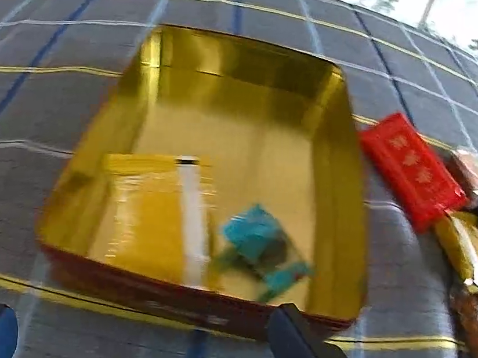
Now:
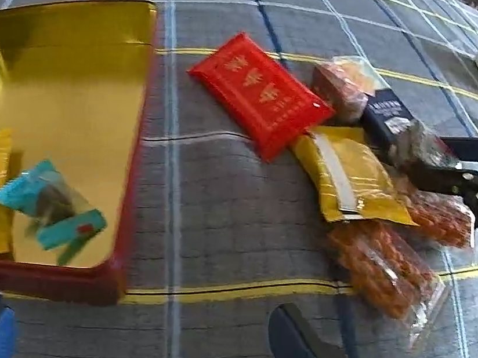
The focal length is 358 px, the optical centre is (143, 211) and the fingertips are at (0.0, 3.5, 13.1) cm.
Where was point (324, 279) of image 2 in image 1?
[454, 338]
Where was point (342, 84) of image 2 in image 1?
[471, 176]
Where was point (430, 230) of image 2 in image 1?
out of view
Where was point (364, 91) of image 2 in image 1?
out of view
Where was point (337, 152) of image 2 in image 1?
[468, 234]
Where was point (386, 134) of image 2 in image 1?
out of view
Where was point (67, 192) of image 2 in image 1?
[286, 238]
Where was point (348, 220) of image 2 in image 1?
out of view
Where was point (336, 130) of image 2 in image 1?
[463, 215]
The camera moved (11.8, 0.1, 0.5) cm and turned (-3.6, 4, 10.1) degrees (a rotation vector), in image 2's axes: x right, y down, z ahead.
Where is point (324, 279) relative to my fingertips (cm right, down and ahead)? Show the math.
Match in image 1: (454, 338)
Lens distortion: too large to triangulate
Depth by eye ≈ 18.8 cm
Right of the camera ≈ 10.6 cm
Down from the camera ≈ 4.0 cm
Offset = (right, down, depth) − fingertips = (10.6, 4.0, 18.8) − (0.0, 3.5, 13.1) = (10.6, 0.5, 5.7) cm
Would the fingertips close on that exact spot? no
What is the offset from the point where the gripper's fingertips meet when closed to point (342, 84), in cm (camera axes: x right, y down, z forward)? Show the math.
Match in image 1: (471, 176)
Lens distortion: too large to triangulate
Depth by eye ≈ 23.1 cm
Right of the camera ≈ 15.2 cm
Down from the camera ≈ -9.7 cm
Offset = (right, down, depth) − fingertips = (15.2, -9.7, 23.1) − (0.0, 3.5, 13.1) = (15.2, -13.2, 10.0) cm
Would the fingertips close on that exact spot? no
